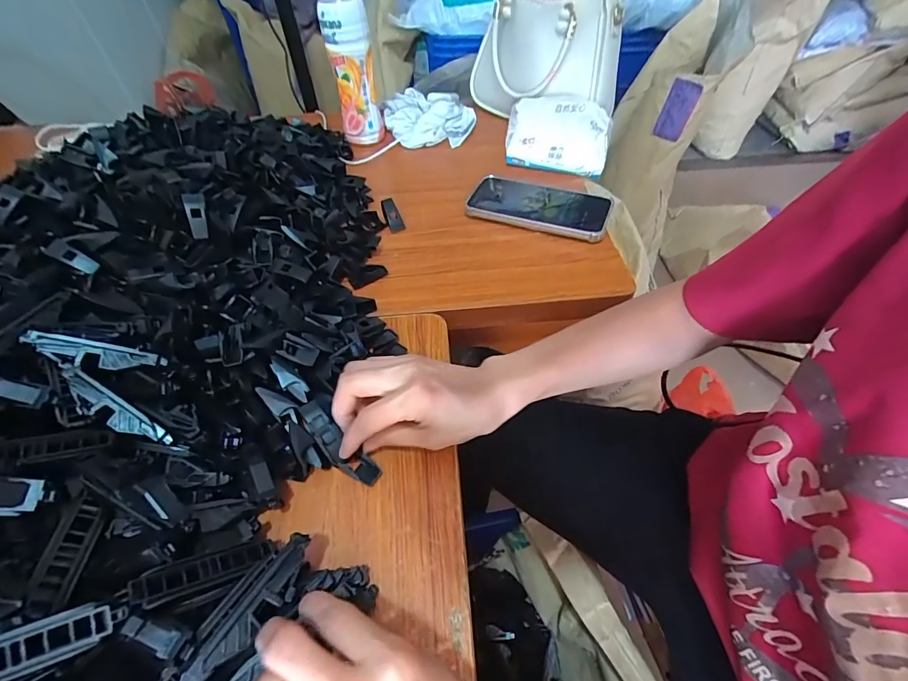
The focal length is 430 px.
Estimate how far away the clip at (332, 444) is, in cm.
32.8
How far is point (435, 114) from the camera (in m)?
0.656
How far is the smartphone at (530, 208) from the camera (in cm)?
52.0
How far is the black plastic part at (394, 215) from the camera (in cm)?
52.1
